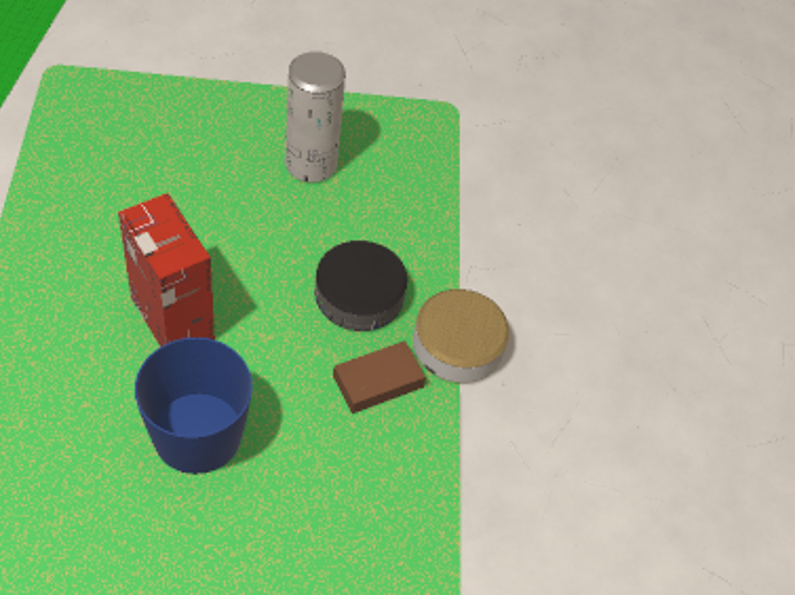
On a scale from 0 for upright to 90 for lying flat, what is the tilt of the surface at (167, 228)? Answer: Approximately 90°
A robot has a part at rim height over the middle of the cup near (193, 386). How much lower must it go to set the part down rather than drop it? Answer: Approximately 7.6 centimeters
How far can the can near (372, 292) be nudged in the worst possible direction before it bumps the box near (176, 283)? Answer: Approximately 10.1 centimeters
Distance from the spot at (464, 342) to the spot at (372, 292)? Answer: Approximately 9.7 centimeters
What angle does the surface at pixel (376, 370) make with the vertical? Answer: Approximately 90°
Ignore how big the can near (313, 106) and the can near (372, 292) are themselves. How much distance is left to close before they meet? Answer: Approximately 9.9 centimeters
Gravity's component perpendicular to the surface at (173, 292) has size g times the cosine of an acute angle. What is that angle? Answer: Approximately 90°
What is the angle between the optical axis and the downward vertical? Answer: Approximately 35°
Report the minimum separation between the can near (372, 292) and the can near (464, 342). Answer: Approximately 2.0 centimeters
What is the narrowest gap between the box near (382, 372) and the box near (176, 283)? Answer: Approximately 11.2 centimeters
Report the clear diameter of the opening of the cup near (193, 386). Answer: Approximately 8.9 centimeters
